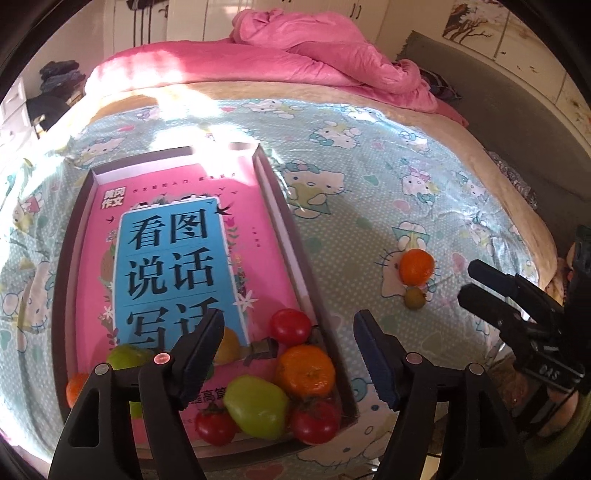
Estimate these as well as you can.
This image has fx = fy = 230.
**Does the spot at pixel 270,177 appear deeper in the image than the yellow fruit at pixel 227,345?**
Yep

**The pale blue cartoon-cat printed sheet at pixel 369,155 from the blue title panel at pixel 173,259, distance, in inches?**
Approx. 13.8 in

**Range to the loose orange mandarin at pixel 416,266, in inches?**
Approx. 8.4 in

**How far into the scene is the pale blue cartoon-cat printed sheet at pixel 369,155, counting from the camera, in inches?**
Approx. 14.2 in

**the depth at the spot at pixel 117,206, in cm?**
Approx. 19.3 cm

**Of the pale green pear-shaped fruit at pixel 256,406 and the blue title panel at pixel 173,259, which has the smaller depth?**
The pale green pear-shaped fruit

